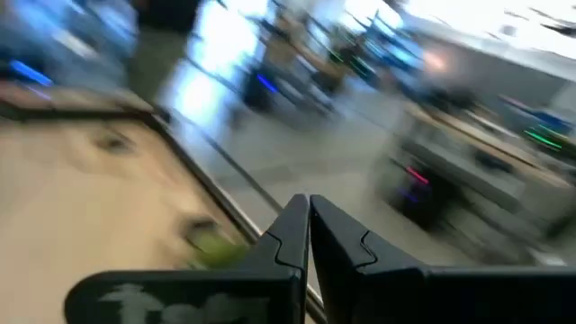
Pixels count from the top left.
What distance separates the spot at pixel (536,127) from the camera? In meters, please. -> I'd say 2.686 meters.
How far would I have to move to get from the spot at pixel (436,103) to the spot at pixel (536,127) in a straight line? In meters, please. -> Around 0.899 meters, point to point.
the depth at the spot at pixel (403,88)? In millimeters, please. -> The spot at pixel (403,88) sits about 3604 millimeters away.
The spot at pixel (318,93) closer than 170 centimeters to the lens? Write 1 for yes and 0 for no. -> 0
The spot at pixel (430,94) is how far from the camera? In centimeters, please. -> Maybe 344.1 centimeters.
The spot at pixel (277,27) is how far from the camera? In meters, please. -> The spot at pixel (277,27) sits about 3.644 meters away.
